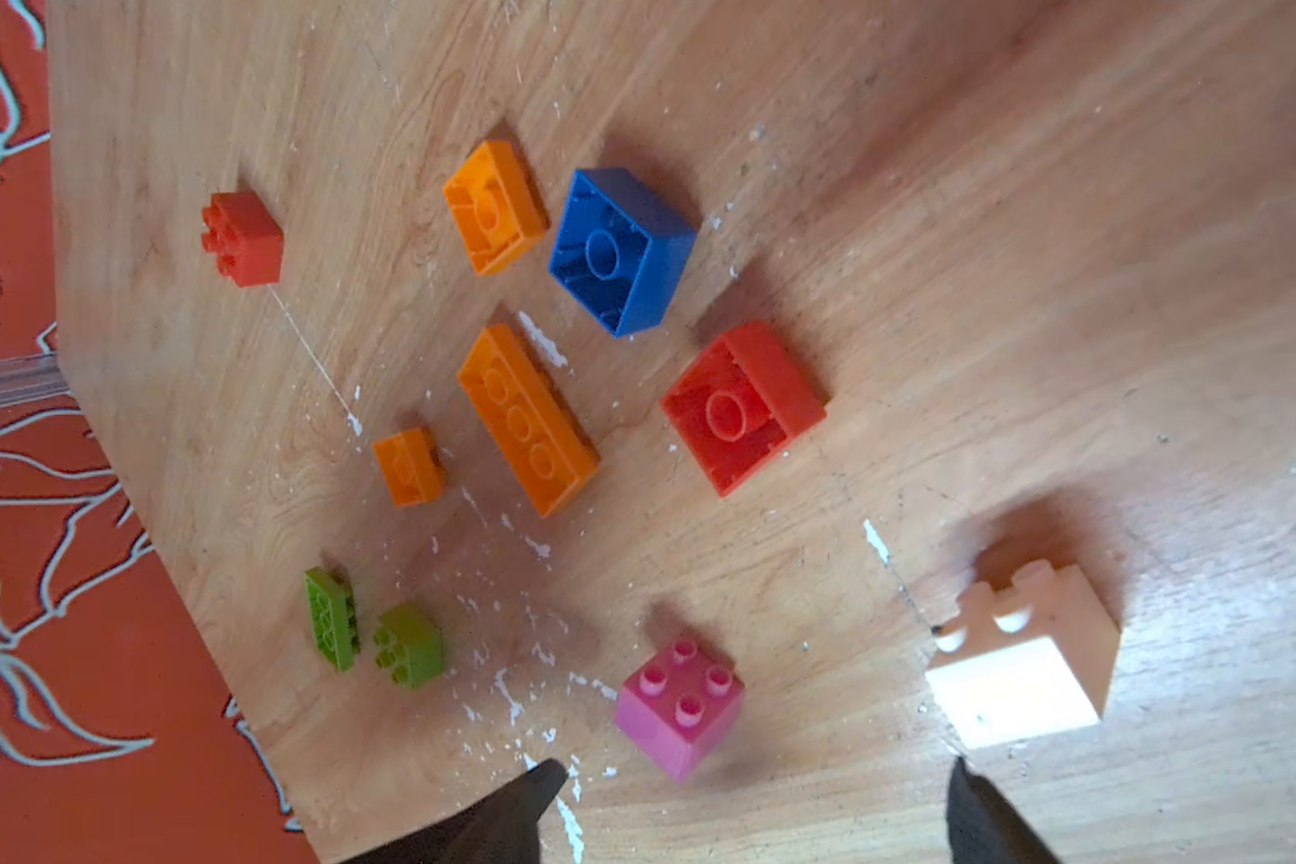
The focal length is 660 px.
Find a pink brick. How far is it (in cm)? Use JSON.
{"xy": [682, 706], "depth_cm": 22.5}
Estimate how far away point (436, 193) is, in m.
0.260
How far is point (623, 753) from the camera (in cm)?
29.6
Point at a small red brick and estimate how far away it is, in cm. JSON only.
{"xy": [238, 238], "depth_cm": 33.1}
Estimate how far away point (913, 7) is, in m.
0.144
